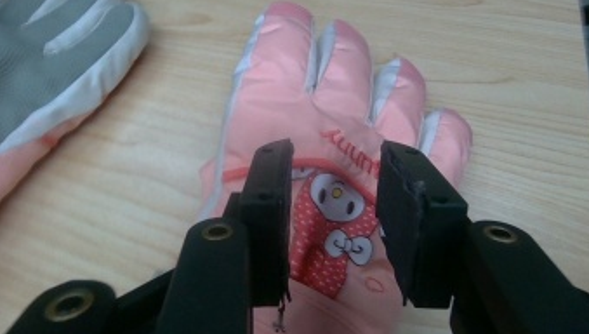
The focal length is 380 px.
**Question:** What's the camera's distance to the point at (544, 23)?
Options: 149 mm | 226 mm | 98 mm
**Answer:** 226 mm

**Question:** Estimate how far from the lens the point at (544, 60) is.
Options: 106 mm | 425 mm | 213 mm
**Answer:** 213 mm

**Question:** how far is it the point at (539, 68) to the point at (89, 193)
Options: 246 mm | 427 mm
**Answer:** 246 mm

